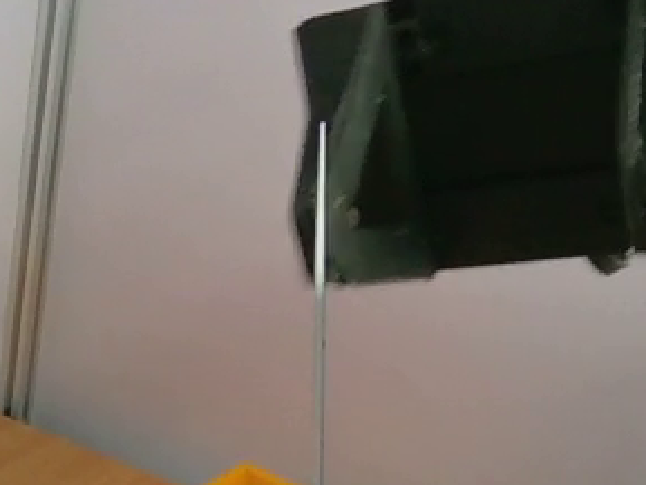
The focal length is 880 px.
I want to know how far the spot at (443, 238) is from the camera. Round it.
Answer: 22 cm
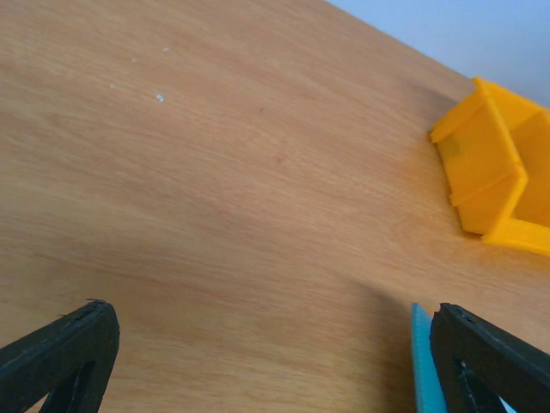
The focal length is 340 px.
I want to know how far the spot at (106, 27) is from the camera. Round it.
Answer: 28 cm
